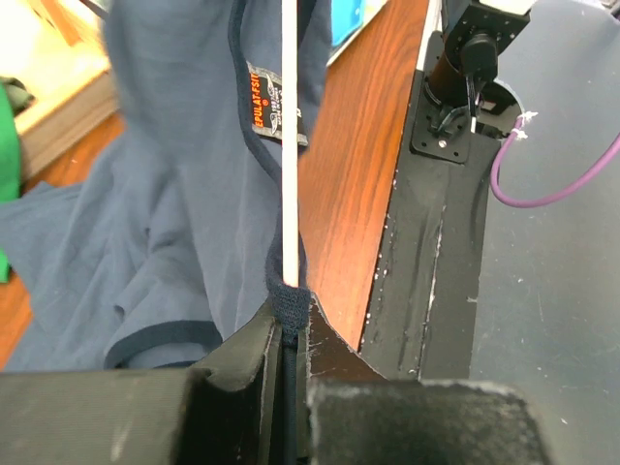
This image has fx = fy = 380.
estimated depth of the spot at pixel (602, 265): 423 mm.
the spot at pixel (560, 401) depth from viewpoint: 368 mm.
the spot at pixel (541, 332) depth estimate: 389 mm.
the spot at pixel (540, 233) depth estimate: 428 mm.
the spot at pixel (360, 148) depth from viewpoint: 444 mm.
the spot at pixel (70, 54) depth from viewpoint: 428 mm.
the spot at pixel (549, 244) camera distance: 425 mm.
